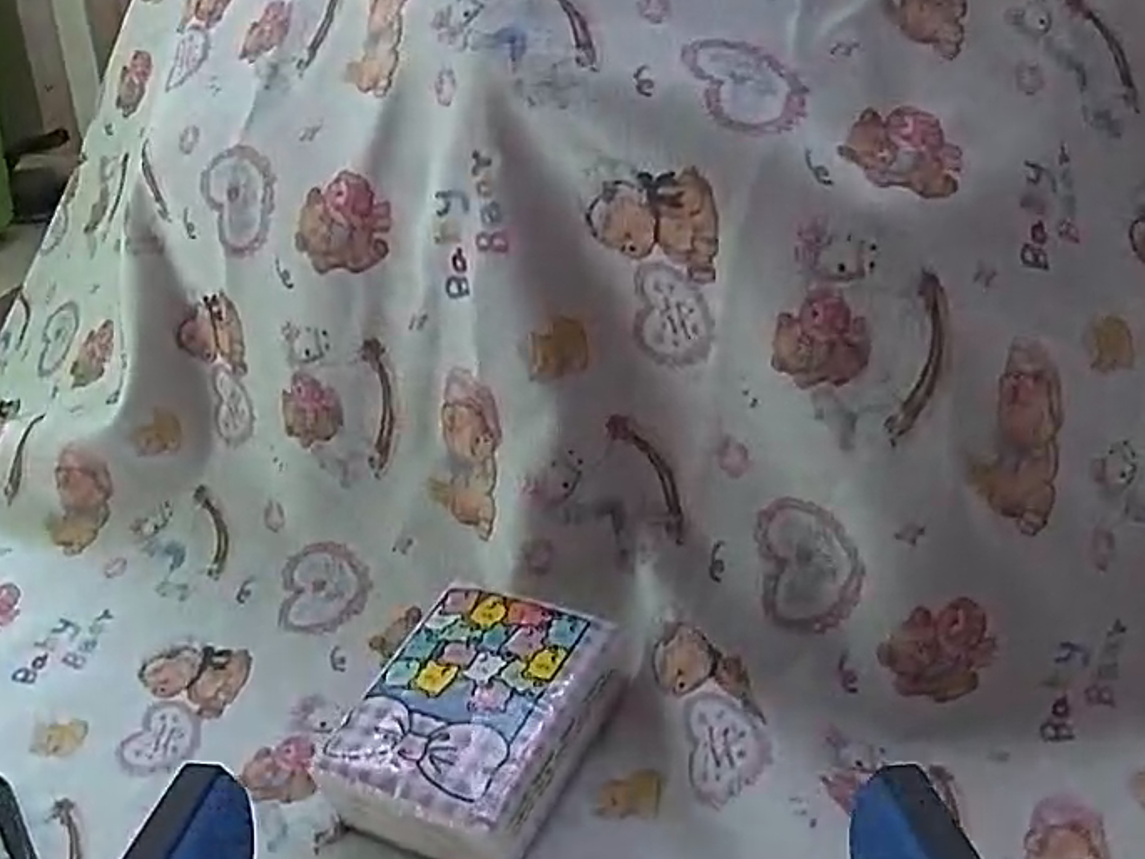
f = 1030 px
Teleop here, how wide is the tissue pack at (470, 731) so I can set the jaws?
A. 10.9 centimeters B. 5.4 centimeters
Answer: B
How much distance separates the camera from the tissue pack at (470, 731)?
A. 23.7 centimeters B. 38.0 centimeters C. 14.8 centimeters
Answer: A
